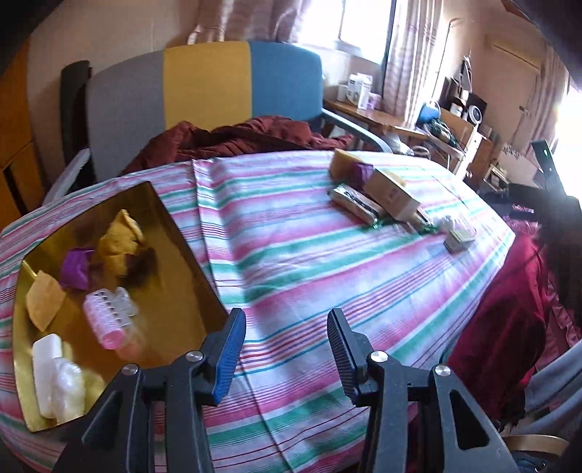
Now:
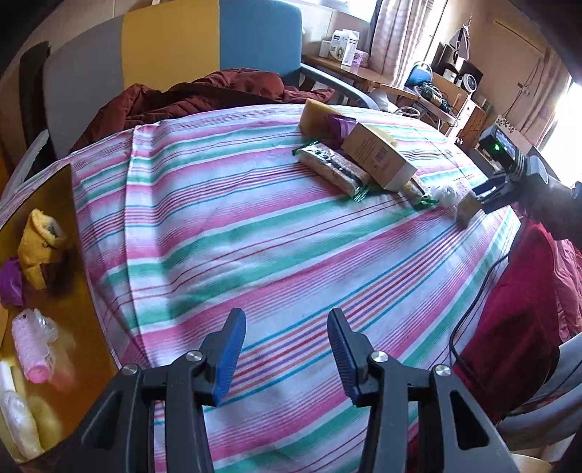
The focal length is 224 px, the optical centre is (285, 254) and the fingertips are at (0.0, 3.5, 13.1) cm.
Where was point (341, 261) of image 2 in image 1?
[366, 268]
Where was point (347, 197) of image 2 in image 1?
[367, 226]
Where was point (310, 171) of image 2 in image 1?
[340, 207]
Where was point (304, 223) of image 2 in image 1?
[339, 242]
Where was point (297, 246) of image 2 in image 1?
[335, 257]
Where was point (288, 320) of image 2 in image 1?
[333, 303]
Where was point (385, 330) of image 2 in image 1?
[397, 314]
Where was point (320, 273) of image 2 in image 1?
[352, 275]
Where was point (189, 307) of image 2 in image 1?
[262, 293]
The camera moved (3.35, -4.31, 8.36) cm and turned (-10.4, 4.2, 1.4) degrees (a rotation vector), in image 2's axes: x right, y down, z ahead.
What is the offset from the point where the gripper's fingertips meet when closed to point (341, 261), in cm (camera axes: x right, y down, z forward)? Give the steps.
Match in image 1: (366, 268)
Lens distortion: small
With the camera's turn undone = (366, 268) rotated by (10.4, -4.2, -1.4) degrees = (348, 226)
Shift in y = 226 - 261 = -35 px
Pixels from centre = 226 - 254 = -28 px
Depth = (focal length · move down - pixels from centre · move ahead) / shift = (224 · (-4.31) - (-28) · 8.36) / (-35) = (-965.44 - (-234.08)) / (-35) = -731.36 / (-35) = 20.9 cm
Right of the camera = (x - centre x) · depth / focal length = (341 - 285) · 20.9 / 224 = 5.2 cm
Down from the camera = (y - centre y) · depth / focal length = (261 - 254) · 20.9 / 224 = 0.7 cm
From the fingertips = (right, down, depth) - fingertips = (5.2, 0.7, 20.9) - (0.0, 3.5, 13.1) = (5.2, -2.8, 7.8) cm
Is that point where the fingertips would close? no
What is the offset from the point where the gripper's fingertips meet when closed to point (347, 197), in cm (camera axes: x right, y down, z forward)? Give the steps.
Match in image 1: (367, 226)
Lens distortion: small
With the camera's turn undone = (367, 226) rotated by (10.4, -4.2, -1.4) degrees = (350, 183)
Shift in y = 183 - 197 = -14 px
Pixels from centre = 183 - 254 = -71 px
Depth = (focal length · move down - pixels from centre · move ahead) / shift = (224 · (-4.31) - (-71) · 8.36) / (-14) = (-965.44 - (-593.56)) / (-14) = -371.88 / (-14) = 26.6 cm
Right of the camera ≈ 7.6 cm
Down from the camera ≈ -7.1 cm
From the fingertips = (right, down, depth) - fingertips = (7.6, -7.1, 26.6) - (0.0, 3.5, 13.1) = (7.6, -10.6, 13.5) cm
Is that point where the fingertips would close? no
